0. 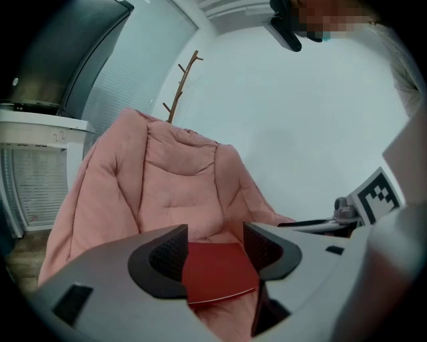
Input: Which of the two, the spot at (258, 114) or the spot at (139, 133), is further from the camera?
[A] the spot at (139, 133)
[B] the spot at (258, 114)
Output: [B] the spot at (258, 114)
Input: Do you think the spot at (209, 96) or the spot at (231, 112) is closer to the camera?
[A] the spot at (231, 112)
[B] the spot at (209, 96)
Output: [A] the spot at (231, 112)
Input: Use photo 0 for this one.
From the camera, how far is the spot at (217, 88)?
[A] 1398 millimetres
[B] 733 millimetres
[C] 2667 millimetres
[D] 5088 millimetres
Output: [B] 733 millimetres
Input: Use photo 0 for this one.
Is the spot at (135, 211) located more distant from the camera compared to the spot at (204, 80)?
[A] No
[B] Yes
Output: [A] No
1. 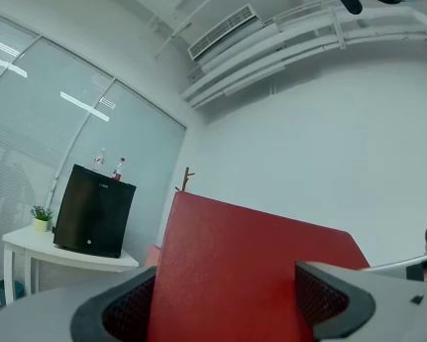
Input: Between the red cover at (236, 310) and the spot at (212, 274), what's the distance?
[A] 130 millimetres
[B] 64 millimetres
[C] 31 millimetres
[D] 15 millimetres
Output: [C] 31 millimetres
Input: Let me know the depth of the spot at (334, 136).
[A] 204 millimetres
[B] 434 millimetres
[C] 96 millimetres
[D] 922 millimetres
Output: [D] 922 millimetres
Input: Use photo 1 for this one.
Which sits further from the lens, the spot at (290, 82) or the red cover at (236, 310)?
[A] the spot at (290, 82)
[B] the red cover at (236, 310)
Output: [A] the spot at (290, 82)
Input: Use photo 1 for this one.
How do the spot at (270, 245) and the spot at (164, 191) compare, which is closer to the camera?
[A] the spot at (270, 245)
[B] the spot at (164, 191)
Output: [A] the spot at (270, 245)
